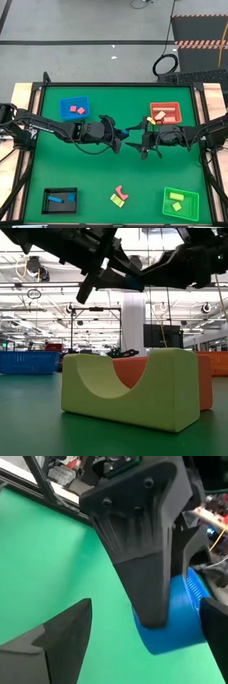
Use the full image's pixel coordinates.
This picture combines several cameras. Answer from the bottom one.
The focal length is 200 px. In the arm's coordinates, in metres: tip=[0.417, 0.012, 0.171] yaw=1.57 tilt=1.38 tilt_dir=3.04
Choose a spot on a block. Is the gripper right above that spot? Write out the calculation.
Block: pixel (176, 614)
Going straight down, the gripper lands at: (144, 604)
Gap right in the picture ≈ 0.014 m
Gap up in the picture ≈ -0.007 m
Picture right, in the arm's axes = (cos(yaw), sin(yaw)) = (cos(1.57), sin(1.57)) = (0.001, 1.000)
Picture up, in the arm's axes = (-sin(yaw), cos(yaw)) = (-1.000, 0.001)
Move = gap right · picture right + gap up · picture up = 0.014 · (0.001, 1.000) + (-0.007) · (-1.000, 0.001) = (0.007, 0.014) m
Goal = tip + move = (0.417, 0.012) + (0.007, 0.014) = (0.424, 0.026) m
Length of the move = √(0.007² + 0.014²) = 0.016 m
Lined up (within 0.02 m)? 0.016 < 0.02, so yes
